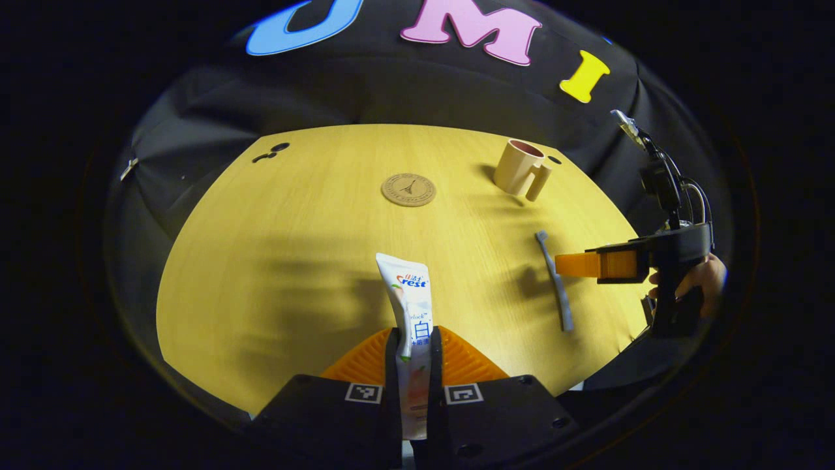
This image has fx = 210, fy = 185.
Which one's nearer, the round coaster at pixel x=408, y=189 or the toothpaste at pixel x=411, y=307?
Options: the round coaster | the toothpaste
the toothpaste

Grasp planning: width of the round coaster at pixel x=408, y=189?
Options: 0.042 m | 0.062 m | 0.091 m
0.091 m

